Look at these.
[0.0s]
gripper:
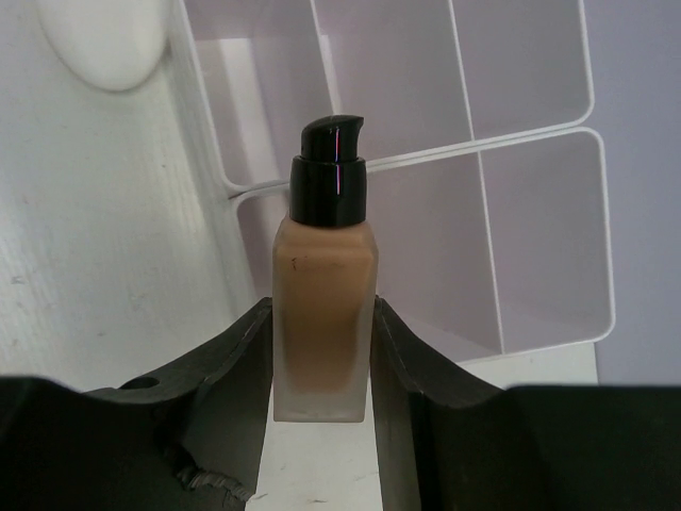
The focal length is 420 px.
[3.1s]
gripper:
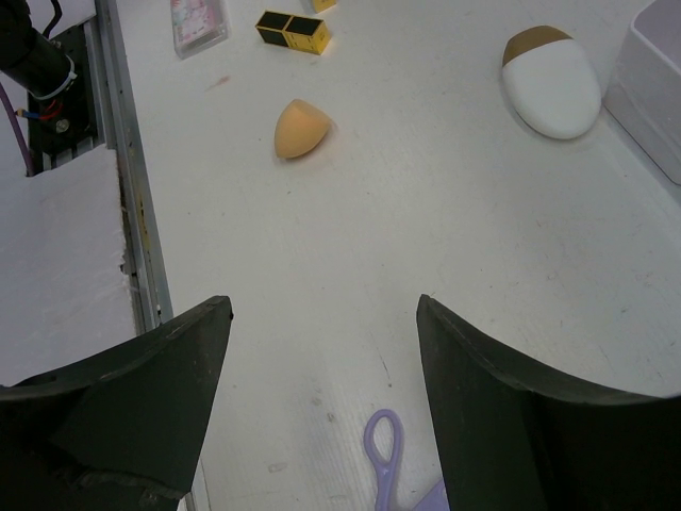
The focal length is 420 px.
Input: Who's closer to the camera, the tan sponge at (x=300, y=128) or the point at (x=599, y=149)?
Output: The point at (x=599, y=149) is in front.
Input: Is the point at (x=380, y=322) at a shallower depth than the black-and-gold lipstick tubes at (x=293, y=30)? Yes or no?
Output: Yes.
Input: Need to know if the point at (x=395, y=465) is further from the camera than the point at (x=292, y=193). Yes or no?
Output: No.
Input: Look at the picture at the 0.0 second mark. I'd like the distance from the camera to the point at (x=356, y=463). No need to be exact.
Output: About 29 centimetres.
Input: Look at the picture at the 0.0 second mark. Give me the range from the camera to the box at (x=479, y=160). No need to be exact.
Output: Roughly 18 centimetres.
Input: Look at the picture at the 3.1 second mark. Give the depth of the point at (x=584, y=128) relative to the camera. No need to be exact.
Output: Close to 30 centimetres.
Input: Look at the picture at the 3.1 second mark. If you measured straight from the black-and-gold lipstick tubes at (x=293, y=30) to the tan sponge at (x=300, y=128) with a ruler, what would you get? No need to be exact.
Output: 13 centimetres
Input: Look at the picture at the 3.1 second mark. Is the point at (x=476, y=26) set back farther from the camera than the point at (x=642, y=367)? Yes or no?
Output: Yes.
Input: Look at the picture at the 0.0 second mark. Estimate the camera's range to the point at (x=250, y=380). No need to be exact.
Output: The point at (x=250, y=380) sits about 10 centimetres away.
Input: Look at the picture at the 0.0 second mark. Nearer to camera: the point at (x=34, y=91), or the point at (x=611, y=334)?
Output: The point at (x=34, y=91), it seems.
